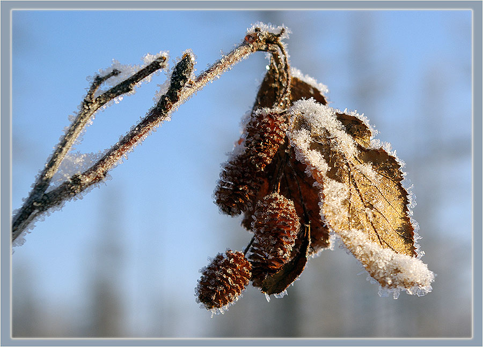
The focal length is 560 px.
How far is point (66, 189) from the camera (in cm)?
9.5
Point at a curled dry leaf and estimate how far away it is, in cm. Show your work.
Location: (360, 194)
Opposite edges: (307, 101), (419, 294)
Size in the image = √((419 − 307)² + (294 − 101)²) = 223 px
Physical size ≈ 4.4 cm
Distance from the camera = focal length × physical size ÷ size in the image = 560 × 4.4 ÷ 223 = 11.0 cm
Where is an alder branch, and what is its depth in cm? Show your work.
Location: (145, 125)
Opposite edges: (12, 225), (282, 28)
Size in the image = √((282 − 12)² + (225 − 28)²) = 334 px
Physical size ≈ 5.9 cm
Distance from the camera = focal length × physical size ÷ size in the image = 560 × 5.9 ÷ 334 = 9.9 cm
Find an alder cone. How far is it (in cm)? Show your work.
Location: (272, 235)
Opposite edges: (258, 286), (282, 196)
Size in the image = √((282 − 258)² + (286 − 196)²) = 93 px
Physical size ≈ 1.9 cm
Distance from the camera = focal length × physical size ÷ size in the image = 560 × 1.9 ÷ 93 = 11.4 cm
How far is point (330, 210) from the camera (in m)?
0.10
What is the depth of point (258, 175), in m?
0.12
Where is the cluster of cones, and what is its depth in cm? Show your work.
Location: (265, 214)
Opposite edges: (233, 301), (270, 110)
Size in the image = √((270 − 233)² + (301 − 110)²) = 195 px
Physical size ≈ 4.0 cm
Distance from the camera = focal length × physical size ÷ size in the image = 560 × 4.0 ÷ 195 = 11.5 cm
